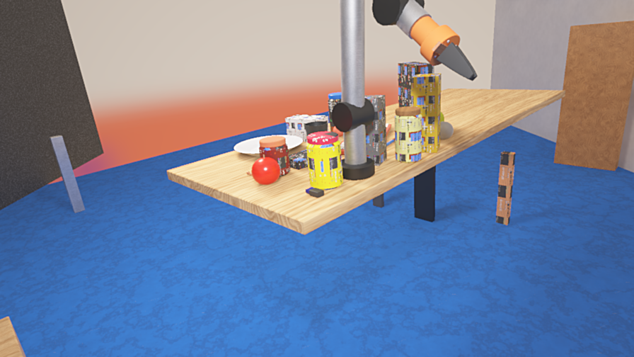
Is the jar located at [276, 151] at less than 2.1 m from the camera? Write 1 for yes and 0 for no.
1
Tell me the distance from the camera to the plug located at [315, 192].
about 0.84 m
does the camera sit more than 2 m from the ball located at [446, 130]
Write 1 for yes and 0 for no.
0
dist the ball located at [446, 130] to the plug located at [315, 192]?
about 0.54 m
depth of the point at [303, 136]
about 1.33 m
